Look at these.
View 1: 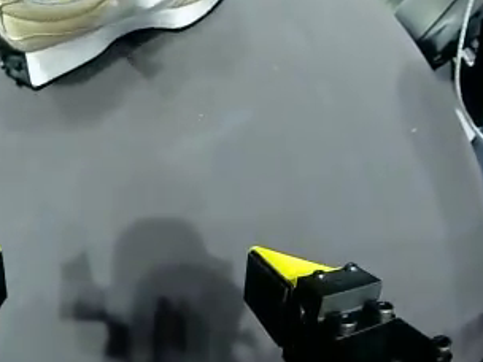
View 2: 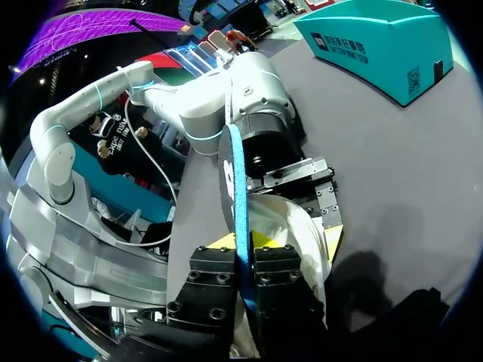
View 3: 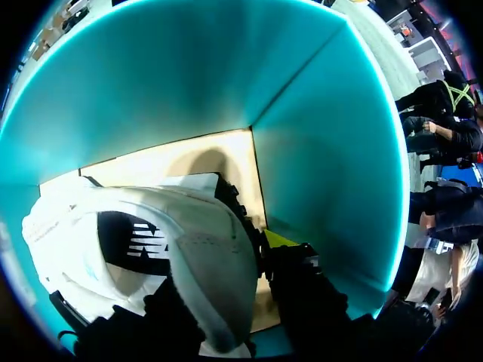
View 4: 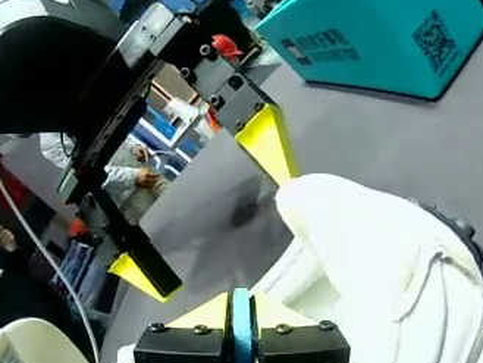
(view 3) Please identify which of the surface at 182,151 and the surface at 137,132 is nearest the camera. surface at 137,132
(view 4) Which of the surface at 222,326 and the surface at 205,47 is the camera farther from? surface at 205,47
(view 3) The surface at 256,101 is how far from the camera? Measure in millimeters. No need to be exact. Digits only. 93
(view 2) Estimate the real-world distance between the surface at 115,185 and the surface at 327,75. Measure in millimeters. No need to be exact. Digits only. 2585
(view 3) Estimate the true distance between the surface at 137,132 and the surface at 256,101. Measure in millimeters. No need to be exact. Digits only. 84
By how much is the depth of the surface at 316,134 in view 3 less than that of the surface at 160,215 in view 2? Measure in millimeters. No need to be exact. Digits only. 2180
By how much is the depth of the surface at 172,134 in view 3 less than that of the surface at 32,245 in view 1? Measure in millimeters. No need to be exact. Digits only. 99
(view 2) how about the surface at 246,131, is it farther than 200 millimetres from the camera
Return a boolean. false
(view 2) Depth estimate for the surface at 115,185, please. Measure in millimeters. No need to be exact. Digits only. 1772
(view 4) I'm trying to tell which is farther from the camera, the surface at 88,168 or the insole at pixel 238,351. surface at 88,168
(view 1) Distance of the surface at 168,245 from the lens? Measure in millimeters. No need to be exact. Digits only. 250
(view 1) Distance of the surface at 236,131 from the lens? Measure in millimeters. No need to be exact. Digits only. 292
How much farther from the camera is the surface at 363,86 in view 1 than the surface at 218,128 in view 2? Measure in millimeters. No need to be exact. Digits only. 51
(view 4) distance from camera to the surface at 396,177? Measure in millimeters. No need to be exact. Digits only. 222
